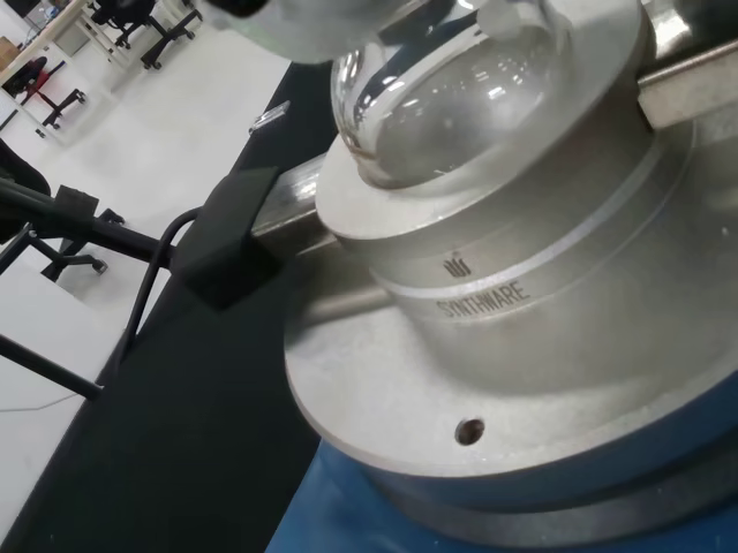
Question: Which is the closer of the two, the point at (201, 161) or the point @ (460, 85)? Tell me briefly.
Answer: The nearer one is the point @ (460, 85).

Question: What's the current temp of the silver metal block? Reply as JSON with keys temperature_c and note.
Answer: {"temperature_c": null, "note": "can't tell the temperature from a photo"}

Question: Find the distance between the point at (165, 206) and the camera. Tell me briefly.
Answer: The camera is 303.5 cm from the point at (165, 206).

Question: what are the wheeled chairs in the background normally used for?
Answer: They're for sitting on, usually at a desk or workbench, and rolling around as needed.

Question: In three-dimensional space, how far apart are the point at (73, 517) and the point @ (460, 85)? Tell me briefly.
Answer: Looks like 34.6 cm.

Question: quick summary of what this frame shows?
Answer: A tilted close-up of a silver metal block with clear rounded glassware set in it, on a black surface with blue below, and office chairs on a pale floor behind.

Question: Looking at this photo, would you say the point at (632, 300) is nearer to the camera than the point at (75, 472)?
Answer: Yes.

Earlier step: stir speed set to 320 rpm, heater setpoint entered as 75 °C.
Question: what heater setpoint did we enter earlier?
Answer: The heater setpoint was entered as 75 °C.

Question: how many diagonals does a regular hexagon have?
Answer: A regular hexagon has 9 diagonals.

